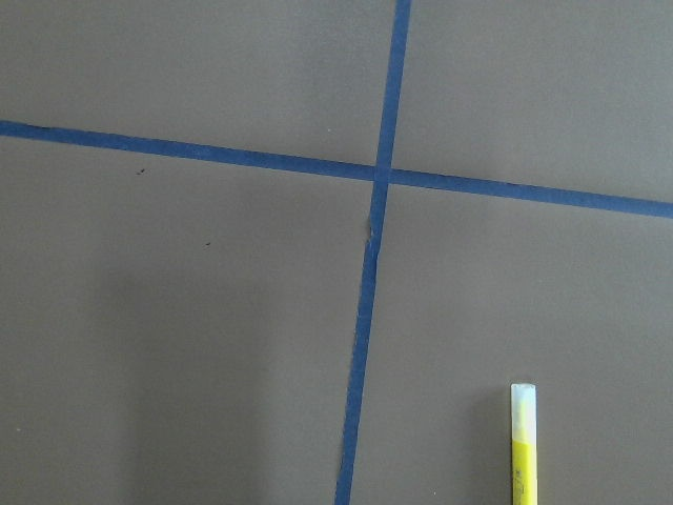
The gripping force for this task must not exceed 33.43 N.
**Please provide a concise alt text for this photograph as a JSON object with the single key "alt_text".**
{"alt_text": "A grey surface marked with two crossing blue lines, with a slender white and yellow object at the lower right."}

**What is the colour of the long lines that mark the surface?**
Blue

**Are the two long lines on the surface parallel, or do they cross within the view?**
They cross

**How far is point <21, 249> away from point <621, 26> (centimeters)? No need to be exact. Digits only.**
43

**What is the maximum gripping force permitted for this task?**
The maximum permitted gripping force is 33.43 N.

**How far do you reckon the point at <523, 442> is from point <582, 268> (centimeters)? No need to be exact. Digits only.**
12

